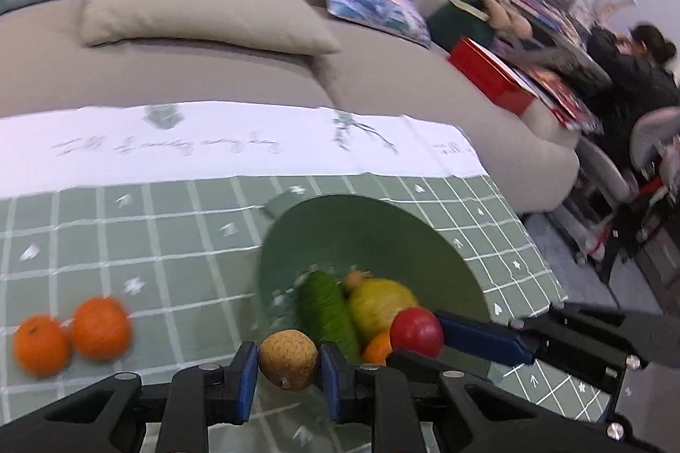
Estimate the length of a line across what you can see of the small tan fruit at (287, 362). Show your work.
Real size ≈ 2.4 cm
Endpoints: (287, 330), (287, 389)
Apparent size = 389 - 330 = 59 px
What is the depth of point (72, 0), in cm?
58.0
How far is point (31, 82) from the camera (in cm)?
40.7
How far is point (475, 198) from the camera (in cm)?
53.2
